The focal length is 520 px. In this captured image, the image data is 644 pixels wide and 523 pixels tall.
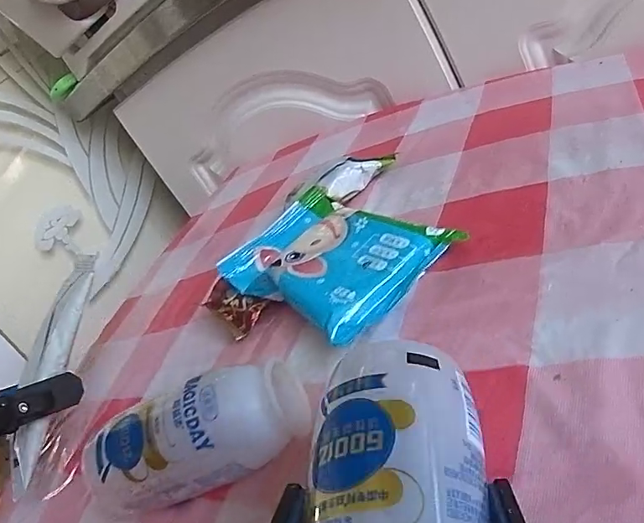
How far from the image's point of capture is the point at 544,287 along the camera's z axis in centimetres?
17.4

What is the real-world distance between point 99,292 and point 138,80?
28.2cm

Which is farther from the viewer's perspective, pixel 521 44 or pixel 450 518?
pixel 521 44

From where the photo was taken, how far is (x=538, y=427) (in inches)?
5.17

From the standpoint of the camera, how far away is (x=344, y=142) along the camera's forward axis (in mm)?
430

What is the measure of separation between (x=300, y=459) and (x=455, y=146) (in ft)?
0.709

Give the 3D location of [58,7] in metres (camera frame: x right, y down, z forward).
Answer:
(-0.281, -0.278, 0.443)

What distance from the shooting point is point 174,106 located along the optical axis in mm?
553

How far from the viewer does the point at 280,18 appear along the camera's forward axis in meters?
0.431

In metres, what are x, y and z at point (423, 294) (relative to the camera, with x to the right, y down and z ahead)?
(0.042, 0.013, 0.209)

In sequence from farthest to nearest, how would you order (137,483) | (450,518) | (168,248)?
(168,248)
(137,483)
(450,518)

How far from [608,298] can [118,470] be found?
18.7 centimetres

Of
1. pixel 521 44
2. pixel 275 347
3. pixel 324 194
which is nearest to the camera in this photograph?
pixel 275 347

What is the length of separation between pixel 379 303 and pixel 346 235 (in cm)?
5.3

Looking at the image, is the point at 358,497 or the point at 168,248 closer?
the point at 358,497

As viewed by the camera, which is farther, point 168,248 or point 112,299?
point 112,299

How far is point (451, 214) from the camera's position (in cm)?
24.7

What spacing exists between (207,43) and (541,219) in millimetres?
399

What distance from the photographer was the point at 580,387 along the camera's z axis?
5.25 inches

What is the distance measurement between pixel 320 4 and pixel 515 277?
0.327m

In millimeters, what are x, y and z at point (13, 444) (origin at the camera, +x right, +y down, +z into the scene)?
(-178, 90, 238)

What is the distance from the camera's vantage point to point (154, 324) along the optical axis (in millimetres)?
355

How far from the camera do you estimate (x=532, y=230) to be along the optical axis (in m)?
0.203
